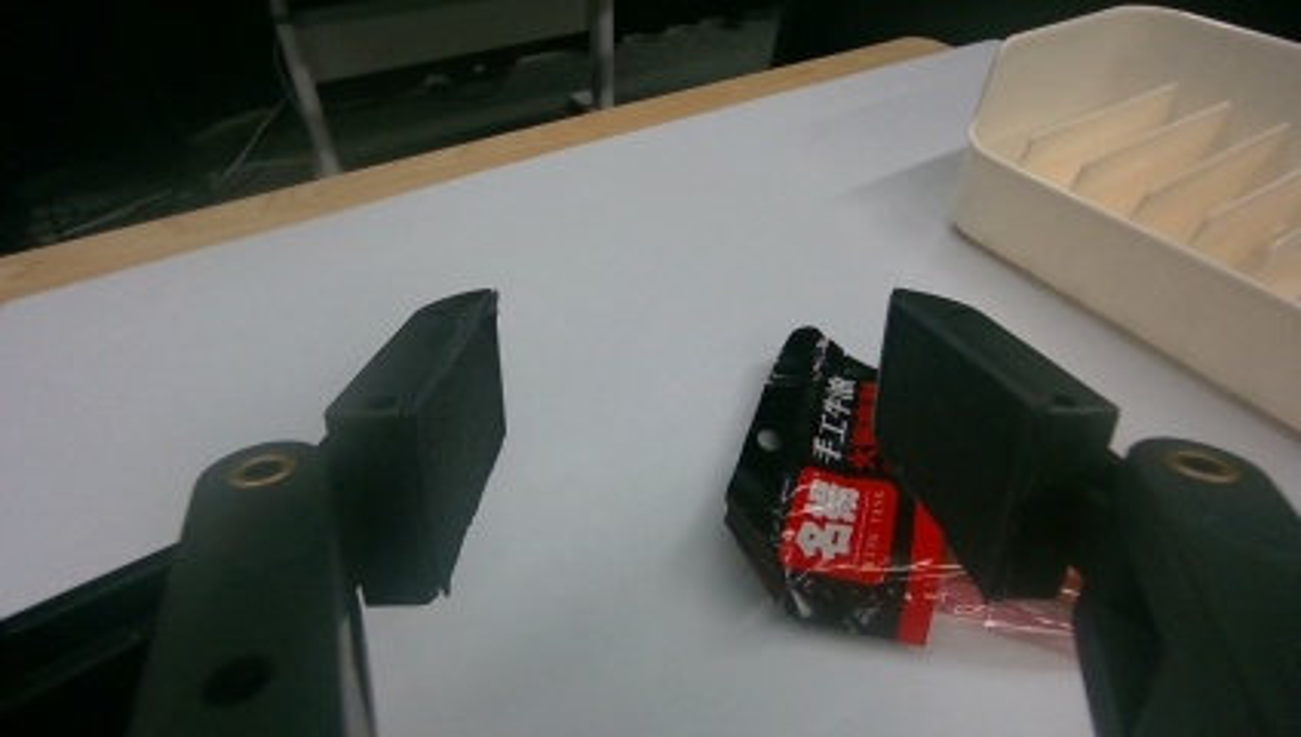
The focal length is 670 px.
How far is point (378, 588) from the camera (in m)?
0.079
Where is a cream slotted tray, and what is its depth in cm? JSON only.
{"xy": [1130, 167], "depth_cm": 31.2}
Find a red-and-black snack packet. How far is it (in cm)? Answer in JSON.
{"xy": [839, 538], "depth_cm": 20.7}
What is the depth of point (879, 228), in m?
0.359
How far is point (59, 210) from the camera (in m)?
1.494
